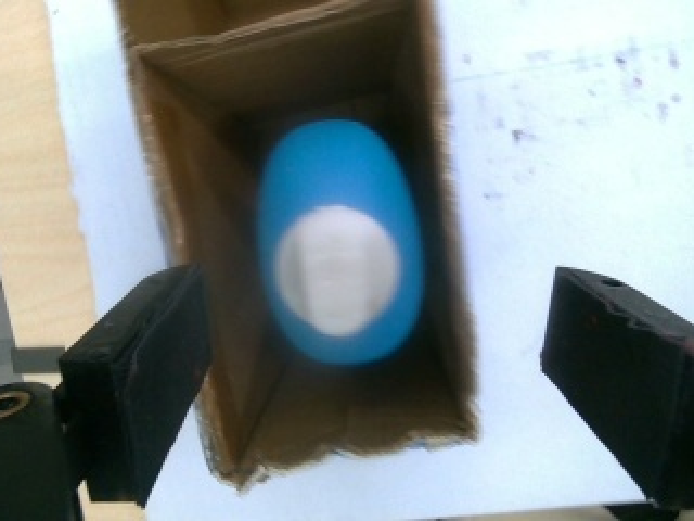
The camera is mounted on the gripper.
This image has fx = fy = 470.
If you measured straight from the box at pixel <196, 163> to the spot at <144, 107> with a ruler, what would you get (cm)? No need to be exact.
4cm

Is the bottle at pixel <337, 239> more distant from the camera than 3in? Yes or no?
Yes

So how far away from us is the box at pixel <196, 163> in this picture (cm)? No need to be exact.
19cm

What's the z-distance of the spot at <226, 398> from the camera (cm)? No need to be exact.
17cm

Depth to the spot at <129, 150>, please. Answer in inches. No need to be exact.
13in

